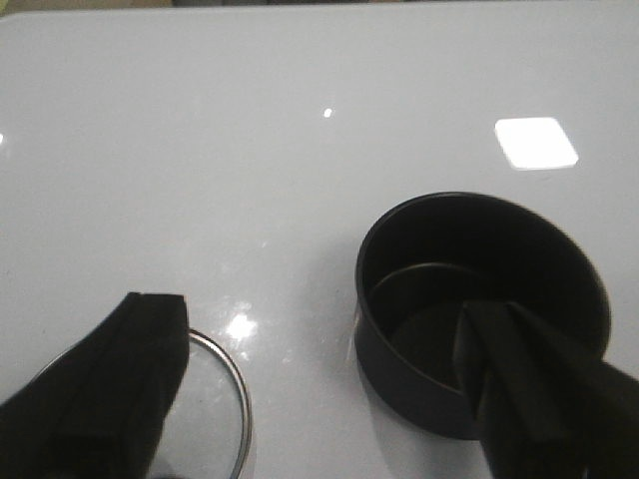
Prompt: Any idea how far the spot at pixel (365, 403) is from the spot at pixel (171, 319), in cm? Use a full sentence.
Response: A straight line from the spot at pixel (365, 403) to the spot at pixel (171, 319) would be 30.1 cm long.

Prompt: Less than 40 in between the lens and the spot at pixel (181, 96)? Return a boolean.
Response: true

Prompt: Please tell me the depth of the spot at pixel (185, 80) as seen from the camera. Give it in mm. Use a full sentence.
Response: In this image, the depth of the spot at pixel (185, 80) is roughly 623 mm.

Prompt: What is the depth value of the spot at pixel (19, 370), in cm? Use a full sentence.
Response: The distance from the camera to the spot at pixel (19, 370) is 37.2 cm.

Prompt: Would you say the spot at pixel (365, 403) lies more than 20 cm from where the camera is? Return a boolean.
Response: true

